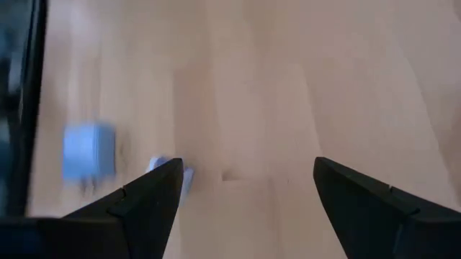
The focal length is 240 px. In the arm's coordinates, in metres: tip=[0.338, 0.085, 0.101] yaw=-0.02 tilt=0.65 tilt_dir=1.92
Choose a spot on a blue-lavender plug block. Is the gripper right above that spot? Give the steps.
Blue-lavender plug block: pixel (88, 148)
Where the gripper would land: (274, 176)
Offset right in the picture ≈ -0.179 m
Offset up in the picture ≈ 0.026 m
Picture right, in the arm's axes = (cos(yaw), sin(yaw)) = (cos(-0.02), sin(-0.02)) = (1.000, -0.020)
Picture up, in the arm's axes = (-sin(yaw), cos(yaw)) = (0.020, 1.000)
Move = offset right × picture right + offset up × picture up = -0.179 × (1.000, -0.020) + 0.026 × (0.020, 1.000) = (-0.178, 0.030) m
Target = tip + move = (0.338, 0.085) + (-0.178, 0.030) = (0.160, 0.115) m
Distance to move = √((-0.178)² + 0.030²) = 0.181 m
Lined up (within 0.02 m)? 0.181 ≥ 0.02, so no
